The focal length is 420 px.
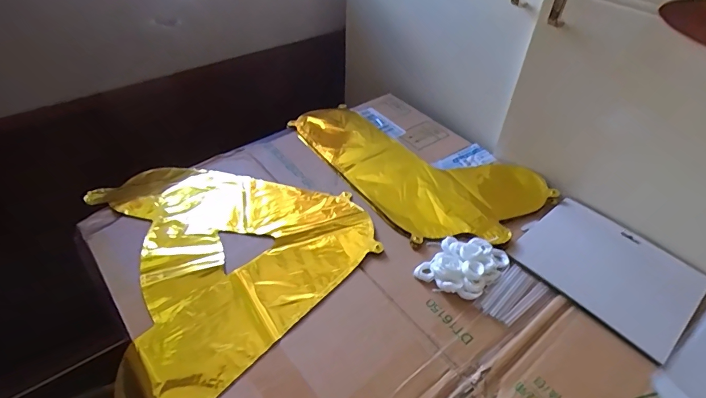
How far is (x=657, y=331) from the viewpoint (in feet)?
1.55

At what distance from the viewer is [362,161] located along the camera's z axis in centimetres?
67.7

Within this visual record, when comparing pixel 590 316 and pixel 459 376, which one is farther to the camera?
pixel 590 316

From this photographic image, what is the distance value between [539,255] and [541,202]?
10.6 centimetres

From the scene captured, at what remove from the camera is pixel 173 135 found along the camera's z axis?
1.08m

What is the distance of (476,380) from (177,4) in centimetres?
94.7

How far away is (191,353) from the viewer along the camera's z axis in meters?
0.44

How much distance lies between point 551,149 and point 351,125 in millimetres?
328

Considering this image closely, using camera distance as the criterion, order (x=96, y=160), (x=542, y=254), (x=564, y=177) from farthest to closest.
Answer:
(x=96, y=160) → (x=564, y=177) → (x=542, y=254)

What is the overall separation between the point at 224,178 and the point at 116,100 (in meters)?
0.46

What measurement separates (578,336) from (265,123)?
37.12 inches

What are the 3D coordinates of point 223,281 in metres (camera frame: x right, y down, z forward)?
(-0.154, 0.097, 0.497)

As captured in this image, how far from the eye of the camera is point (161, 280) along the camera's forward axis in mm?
504

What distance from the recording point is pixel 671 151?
0.56 metres

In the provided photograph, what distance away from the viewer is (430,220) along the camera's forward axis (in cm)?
58.7

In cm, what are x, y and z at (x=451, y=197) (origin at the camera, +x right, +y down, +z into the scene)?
(14.5, -0.3, 62.0)

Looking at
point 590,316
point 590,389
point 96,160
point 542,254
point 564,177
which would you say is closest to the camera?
point 590,389

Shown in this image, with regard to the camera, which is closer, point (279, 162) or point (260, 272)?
point (260, 272)

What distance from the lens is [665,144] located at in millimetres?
563

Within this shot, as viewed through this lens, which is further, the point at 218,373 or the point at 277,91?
the point at 277,91

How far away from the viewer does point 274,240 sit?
549mm

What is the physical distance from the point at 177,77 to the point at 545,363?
0.90m

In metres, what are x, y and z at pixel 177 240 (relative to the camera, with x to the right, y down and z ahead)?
(-0.231, 0.055, 0.553)
